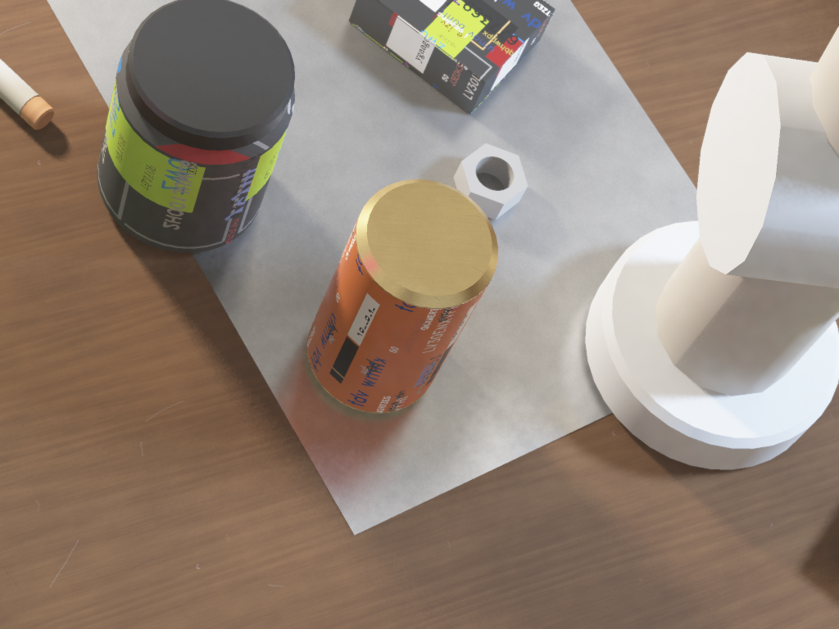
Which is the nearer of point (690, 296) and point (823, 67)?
point (823, 67)

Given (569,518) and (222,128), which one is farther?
(569,518)

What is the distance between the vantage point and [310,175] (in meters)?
1.086

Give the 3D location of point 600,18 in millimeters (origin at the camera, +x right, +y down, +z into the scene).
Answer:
(101, -166, 1180)

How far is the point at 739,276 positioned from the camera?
96.8 cm

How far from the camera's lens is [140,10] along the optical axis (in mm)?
1108

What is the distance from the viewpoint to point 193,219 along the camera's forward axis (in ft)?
3.320

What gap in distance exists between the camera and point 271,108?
96.5 centimetres

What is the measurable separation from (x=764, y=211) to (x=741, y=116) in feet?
0.191

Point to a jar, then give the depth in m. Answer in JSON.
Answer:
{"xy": [195, 124], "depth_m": 0.952}

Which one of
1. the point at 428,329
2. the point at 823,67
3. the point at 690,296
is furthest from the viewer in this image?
the point at 690,296

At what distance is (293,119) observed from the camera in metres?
1.100

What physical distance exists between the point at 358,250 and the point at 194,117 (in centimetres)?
9.8

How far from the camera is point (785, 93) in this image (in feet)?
2.902

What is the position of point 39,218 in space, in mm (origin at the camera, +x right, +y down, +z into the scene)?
(-188, -48, 1038)

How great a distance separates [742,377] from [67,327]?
1.080ft

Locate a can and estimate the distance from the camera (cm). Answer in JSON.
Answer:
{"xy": [401, 295], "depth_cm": 92.8}

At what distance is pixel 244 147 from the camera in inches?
38.24

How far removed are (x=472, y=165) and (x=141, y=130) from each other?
20.1 cm
